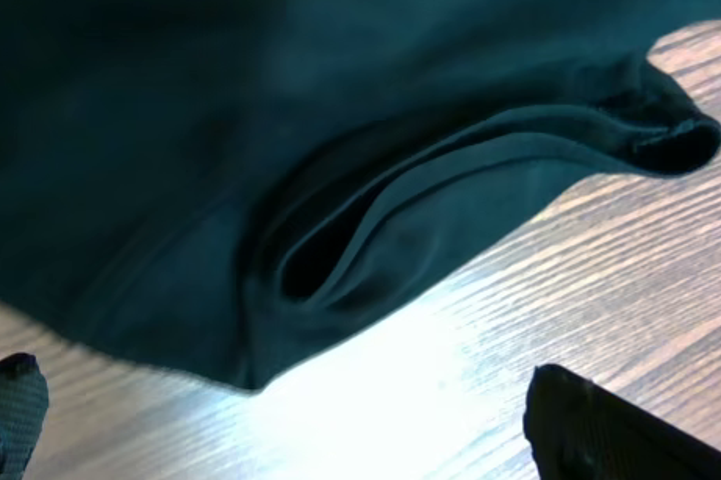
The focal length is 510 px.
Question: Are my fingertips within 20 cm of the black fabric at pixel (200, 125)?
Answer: Yep.

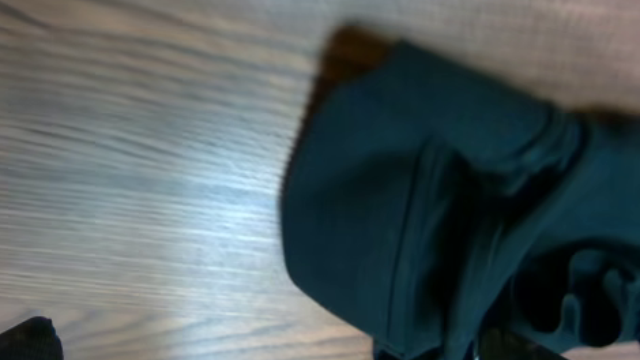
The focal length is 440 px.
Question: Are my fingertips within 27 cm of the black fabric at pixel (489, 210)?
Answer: Yep.

